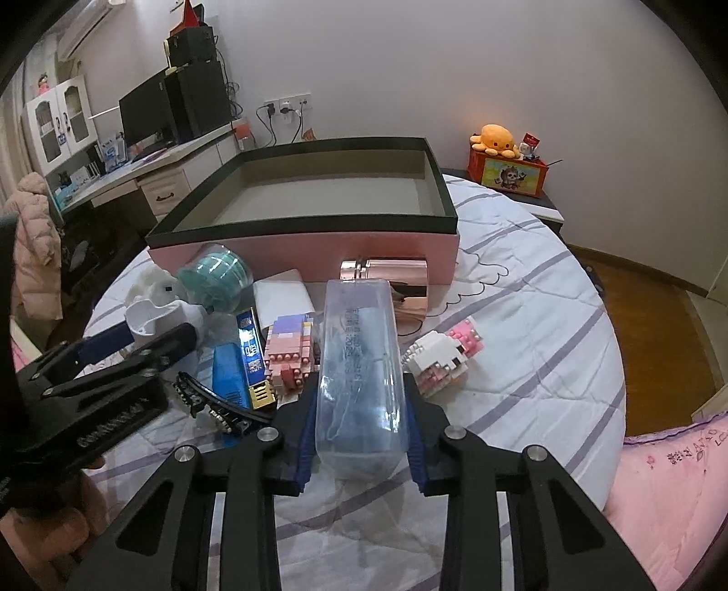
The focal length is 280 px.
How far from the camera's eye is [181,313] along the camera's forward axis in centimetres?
15.1

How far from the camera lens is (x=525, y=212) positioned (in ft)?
0.93

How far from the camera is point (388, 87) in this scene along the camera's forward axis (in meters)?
0.92

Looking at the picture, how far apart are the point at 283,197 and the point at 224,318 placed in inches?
7.78

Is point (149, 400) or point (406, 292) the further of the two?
point (406, 292)

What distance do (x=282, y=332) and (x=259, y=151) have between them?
346mm

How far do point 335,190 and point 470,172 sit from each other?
1.02 m

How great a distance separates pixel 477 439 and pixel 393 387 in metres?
0.04

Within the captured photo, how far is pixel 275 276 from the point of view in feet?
0.68

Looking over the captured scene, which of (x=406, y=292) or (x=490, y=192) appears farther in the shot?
(x=490, y=192)

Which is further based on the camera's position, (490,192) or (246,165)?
(246,165)

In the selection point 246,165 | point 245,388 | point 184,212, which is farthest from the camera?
point 246,165

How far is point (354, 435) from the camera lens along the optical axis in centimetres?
8.9

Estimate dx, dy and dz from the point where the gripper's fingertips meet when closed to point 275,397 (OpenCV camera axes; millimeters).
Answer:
(-45, 9, 11)

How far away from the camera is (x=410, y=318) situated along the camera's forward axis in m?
0.18

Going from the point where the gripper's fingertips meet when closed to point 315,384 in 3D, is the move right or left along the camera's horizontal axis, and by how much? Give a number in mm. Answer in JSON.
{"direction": "left", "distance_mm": 18}

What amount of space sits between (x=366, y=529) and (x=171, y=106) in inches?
56.13

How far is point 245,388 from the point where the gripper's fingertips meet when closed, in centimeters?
7.2

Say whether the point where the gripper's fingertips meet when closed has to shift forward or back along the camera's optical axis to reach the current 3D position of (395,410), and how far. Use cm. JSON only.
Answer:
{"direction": "back", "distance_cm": 3.5}

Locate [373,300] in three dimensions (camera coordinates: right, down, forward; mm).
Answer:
(6, -5, 122)

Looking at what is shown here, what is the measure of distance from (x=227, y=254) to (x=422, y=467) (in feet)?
0.61

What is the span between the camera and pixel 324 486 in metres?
0.12

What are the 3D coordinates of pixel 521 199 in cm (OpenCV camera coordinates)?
(66.4, -45.8, 94.2)

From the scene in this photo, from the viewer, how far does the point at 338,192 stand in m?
0.32

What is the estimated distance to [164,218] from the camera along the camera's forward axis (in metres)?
0.23

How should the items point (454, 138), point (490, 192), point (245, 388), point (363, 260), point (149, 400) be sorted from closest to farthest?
1. point (149, 400)
2. point (245, 388)
3. point (363, 260)
4. point (490, 192)
5. point (454, 138)

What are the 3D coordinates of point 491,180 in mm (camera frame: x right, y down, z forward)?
(545, -537, 968)
